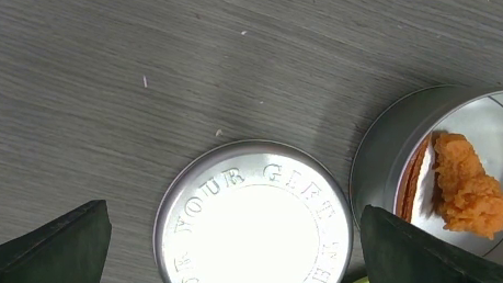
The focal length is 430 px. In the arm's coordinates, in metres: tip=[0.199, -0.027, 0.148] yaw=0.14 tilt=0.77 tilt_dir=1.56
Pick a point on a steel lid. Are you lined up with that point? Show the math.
Steel lid: pixel (253, 235)
Going straight down, the gripper lands at: (207, 166)
Error right in the image ≈ 0.029 m
Error up in the image ≈ -0.045 m
Image right, in the arm's axes = (cos(yaw), sin(yaw)) = (cos(0.14), sin(0.14)) = (0.990, 0.140)
Image up, in the arm's axes = (-sin(yaw), cos(yaw)) = (-0.140, 0.990)
Move = error right × image right + error up × image up = 0.029 × (0.990, 0.140) + (-0.045) × (-0.140, 0.990) = (0.035, -0.040) m
Target = tip + move = (0.199, -0.027) + (0.035, -0.040) = (0.234, -0.067) m
Length of the move = √(0.035² + (-0.040)²) = 0.053 m
Lined up (within 0.02 m)? 0.053 ≥ 0.02, so no
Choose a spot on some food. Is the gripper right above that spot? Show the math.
Food: pixel (475, 205)
Going straight down, the gripper lands at: (207, 166)
Error right in the image ≈ 0.166 m
Error up in the image ≈ -0.023 m
Image right, in the arm's axes = (cos(yaw), sin(yaw)) = (cos(0.14), sin(0.14)) = (0.990, 0.140)
Image up, in the arm's axes = (-sin(yaw), cos(yaw)) = (-0.140, 0.990)
Move = error right × image right + error up × image up = 0.166 × (0.990, 0.140) + (-0.023) × (-0.140, 0.990) = (0.168, 0.000) m
Target = tip + move = (0.199, -0.027) + (0.168, 0.000) = (0.367, -0.027) m
Length of the move = √(0.168² + 0.000²) = 0.168 m
Lined up (within 0.02 m)? 0.168 ≥ 0.02, so no
